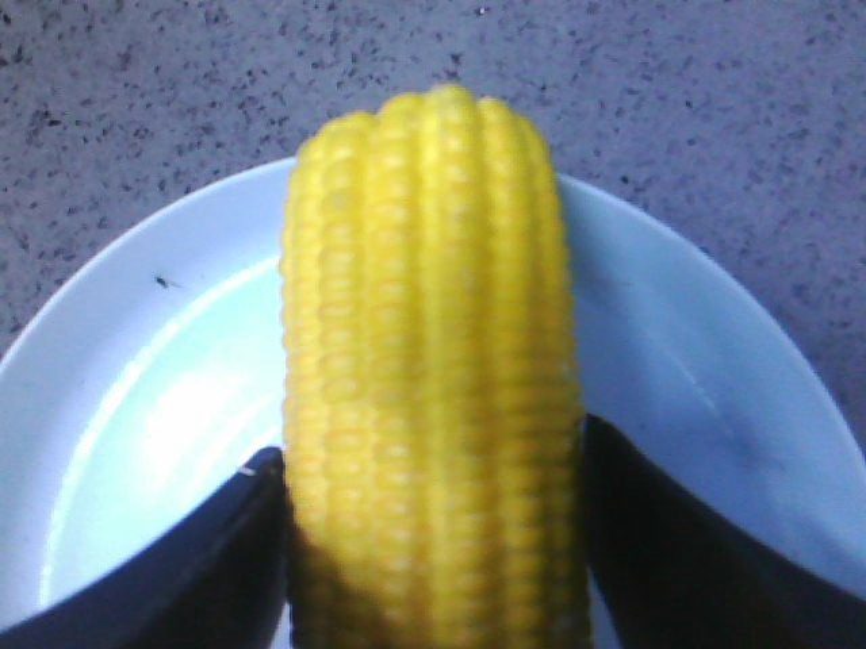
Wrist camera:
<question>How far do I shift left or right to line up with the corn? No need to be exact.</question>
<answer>2 millimetres left</answer>
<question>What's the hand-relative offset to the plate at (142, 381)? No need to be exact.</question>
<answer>66 millimetres left, 4 millimetres up, 34 millimetres forward</answer>
